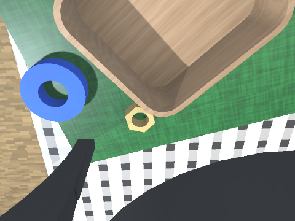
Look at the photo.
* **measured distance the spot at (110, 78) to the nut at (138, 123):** 10.1 cm
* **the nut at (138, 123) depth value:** 30.3 cm
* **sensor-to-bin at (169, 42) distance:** 26.1 cm
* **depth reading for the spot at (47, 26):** 25.2 cm
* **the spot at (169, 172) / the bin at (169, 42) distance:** 18.9 cm
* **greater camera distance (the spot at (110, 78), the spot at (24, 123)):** The spot at (24, 123)
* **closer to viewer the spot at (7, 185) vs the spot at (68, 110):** The spot at (68, 110)
